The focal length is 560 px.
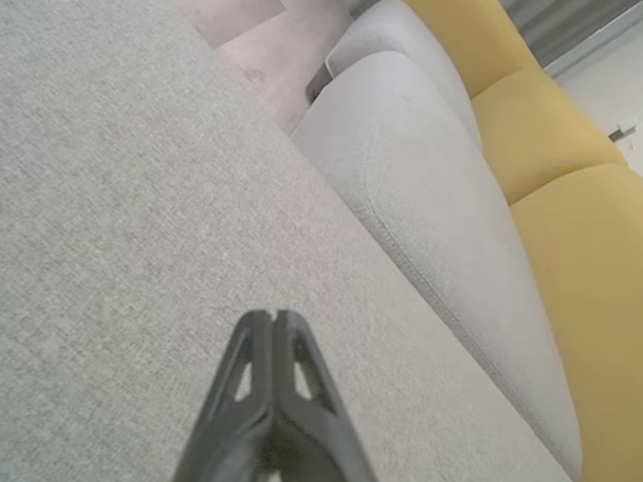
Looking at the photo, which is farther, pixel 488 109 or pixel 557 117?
pixel 488 109

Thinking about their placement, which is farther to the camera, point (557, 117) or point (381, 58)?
point (557, 117)

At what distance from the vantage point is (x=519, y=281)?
930 millimetres

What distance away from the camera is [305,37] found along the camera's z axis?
2255 mm

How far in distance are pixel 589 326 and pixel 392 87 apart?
1.943 ft

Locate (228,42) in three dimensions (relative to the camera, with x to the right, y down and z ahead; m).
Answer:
(-0.252, -0.535, 1.529)

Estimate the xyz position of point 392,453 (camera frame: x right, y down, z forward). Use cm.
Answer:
(3.4, 10.2, 26.3)

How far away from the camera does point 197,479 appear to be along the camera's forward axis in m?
0.064

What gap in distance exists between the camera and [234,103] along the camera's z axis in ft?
1.187

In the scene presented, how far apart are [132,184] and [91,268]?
0.168ft

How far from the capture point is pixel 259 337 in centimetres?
9.0

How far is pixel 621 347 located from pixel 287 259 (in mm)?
905

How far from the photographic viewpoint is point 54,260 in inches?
6.69

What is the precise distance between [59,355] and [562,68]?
3.603 m

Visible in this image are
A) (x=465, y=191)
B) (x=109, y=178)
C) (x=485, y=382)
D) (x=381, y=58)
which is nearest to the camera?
(x=109, y=178)

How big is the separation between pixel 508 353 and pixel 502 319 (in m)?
0.048

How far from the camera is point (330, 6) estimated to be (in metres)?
3.050

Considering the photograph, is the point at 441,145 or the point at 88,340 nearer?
the point at 88,340

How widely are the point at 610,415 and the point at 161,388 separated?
903 mm

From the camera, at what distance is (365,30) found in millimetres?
1839

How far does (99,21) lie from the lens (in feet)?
0.909

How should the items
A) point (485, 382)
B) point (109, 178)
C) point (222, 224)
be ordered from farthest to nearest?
1. point (485, 382)
2. point (222, 224)
3. point (109, 178)

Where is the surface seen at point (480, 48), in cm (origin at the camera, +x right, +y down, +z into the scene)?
(71.9, -87.6, 268.2)
